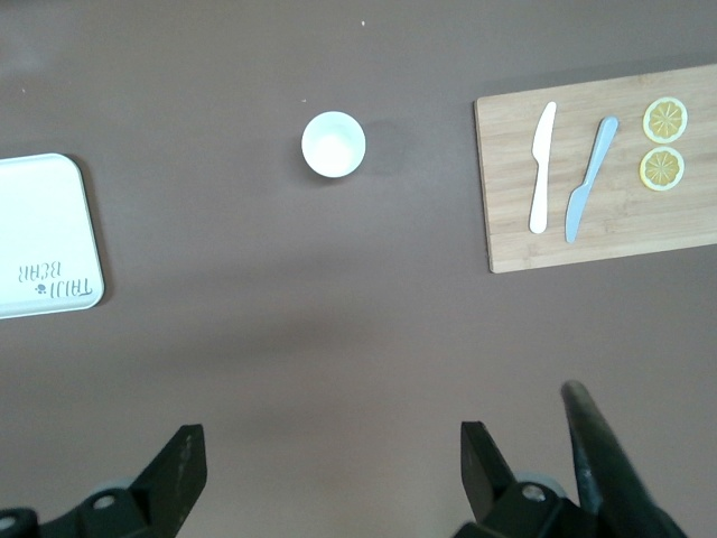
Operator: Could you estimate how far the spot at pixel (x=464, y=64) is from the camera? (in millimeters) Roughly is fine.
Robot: 578
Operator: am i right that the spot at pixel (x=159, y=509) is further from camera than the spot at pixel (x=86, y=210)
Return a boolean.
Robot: False
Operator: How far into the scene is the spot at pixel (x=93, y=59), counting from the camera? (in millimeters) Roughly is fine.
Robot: 579
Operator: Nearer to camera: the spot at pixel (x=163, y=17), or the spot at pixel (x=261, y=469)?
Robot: spot at pixel (x=163, y=17)
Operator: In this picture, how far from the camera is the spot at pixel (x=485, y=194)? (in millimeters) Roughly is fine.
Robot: 593
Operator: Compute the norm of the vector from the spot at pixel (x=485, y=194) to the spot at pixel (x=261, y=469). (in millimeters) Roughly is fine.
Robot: 527
